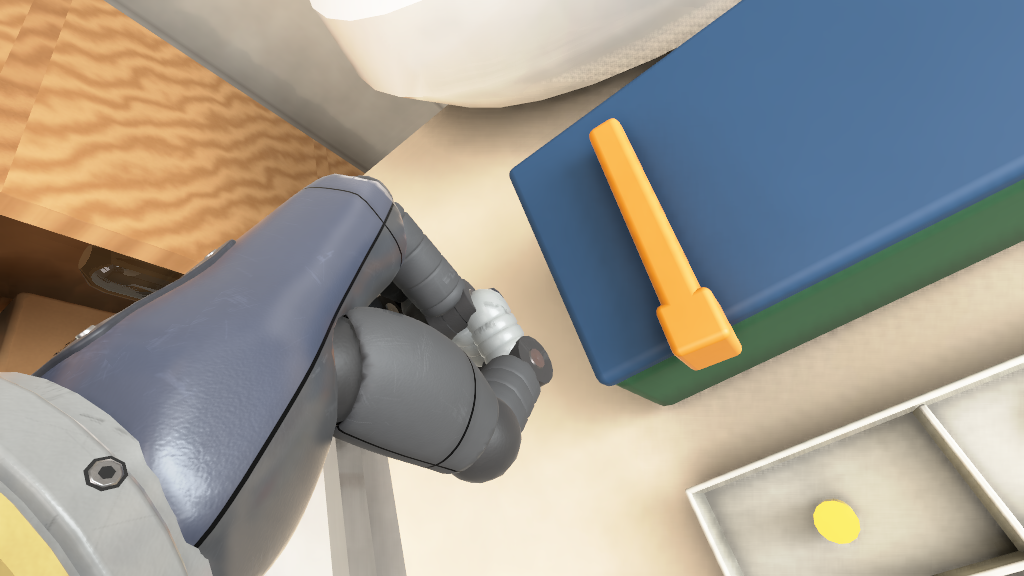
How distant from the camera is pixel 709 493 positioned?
10.29 inches

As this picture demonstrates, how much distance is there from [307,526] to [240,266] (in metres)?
0.806

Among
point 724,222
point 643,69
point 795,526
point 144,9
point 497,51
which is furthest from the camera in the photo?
point 144,9

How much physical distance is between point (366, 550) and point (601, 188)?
1.138 meters

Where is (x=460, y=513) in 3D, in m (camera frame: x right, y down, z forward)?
(-0.037, 0.161, 0.345)

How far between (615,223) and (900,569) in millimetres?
198

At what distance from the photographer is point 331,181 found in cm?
12.7

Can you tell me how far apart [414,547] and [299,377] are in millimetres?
330

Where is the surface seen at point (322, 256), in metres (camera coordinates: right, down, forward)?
(-0.039, -0.007, 0.100)

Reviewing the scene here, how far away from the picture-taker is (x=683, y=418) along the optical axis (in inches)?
11.28

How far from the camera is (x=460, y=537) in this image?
0.339 meters

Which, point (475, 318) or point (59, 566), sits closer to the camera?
point (59, 566)

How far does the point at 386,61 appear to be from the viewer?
1.249ft

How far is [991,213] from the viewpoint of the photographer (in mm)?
183

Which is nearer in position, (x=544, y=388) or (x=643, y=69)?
(x=544, y=388)

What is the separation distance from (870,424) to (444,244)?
13.12 inches

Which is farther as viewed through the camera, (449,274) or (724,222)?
(724,222)

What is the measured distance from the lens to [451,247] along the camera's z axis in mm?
437

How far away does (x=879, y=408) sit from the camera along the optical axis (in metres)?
0.240

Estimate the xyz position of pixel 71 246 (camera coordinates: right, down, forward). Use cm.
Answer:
(-86.8, -8.2, 95.3)

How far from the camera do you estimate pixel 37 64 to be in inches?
21.13

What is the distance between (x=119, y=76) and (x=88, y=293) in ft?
2.209

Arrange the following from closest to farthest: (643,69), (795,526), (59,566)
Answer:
(59,566)
(795,526)
(643,69)
